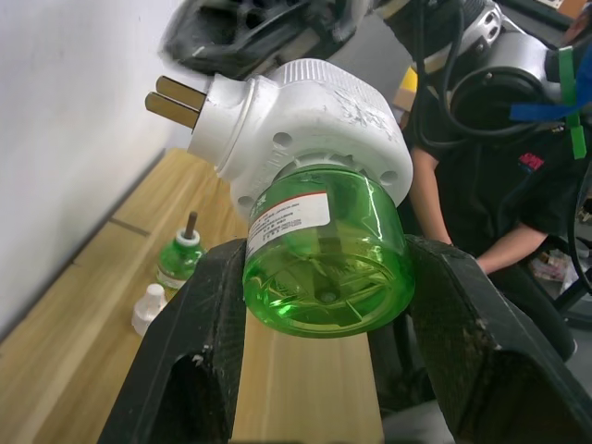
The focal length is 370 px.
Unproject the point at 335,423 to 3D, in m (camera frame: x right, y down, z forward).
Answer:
(0.030, 0.154, 0.276)

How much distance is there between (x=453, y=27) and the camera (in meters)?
0.236

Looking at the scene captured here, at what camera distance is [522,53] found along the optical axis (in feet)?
0.763

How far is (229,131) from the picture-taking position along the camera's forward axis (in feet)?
0.349

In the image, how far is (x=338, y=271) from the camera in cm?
8.1

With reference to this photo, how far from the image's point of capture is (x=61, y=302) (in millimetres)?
288

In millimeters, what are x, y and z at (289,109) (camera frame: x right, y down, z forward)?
(-1, -30, 97)

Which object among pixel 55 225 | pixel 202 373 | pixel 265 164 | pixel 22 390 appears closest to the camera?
pixel 202 373

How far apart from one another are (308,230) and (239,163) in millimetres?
39

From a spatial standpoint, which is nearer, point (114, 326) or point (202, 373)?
point (202, 373)

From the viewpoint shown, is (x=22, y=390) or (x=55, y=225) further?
(x=55, y=225)

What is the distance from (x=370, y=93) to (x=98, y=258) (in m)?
0.313

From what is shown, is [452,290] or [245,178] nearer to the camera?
[452,290]

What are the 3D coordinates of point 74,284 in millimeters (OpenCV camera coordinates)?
(-187, 53, 306)

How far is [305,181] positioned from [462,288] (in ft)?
0.138

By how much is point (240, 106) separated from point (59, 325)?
10.07 inches

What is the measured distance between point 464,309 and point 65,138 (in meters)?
0.301

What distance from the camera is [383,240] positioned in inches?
3.15

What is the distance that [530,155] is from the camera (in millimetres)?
850

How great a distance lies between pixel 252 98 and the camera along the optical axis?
0.107 m

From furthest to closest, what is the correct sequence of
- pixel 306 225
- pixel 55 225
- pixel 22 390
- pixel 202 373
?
pixel 55 225, pixel 22 390, pixel 306 225, pixel 202 373

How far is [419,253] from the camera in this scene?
84 millimetres
